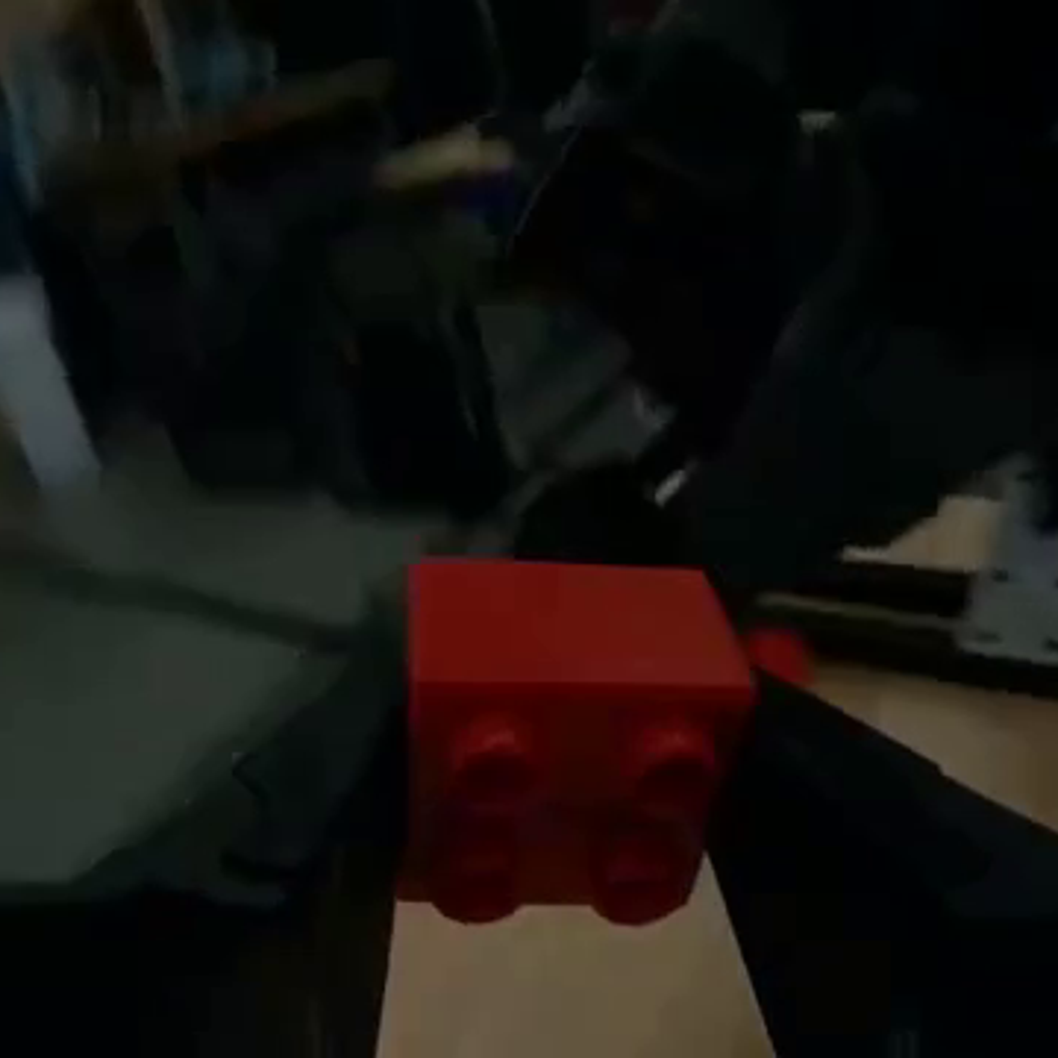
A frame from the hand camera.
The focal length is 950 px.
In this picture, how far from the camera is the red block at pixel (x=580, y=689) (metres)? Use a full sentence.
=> The red block at pixel (x=580, y=689) has a depth from the camera of 0.085 metres.
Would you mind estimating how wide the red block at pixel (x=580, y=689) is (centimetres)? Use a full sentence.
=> For the red block at pixel (x=580, y=689), the width is 3.0 centimetres.
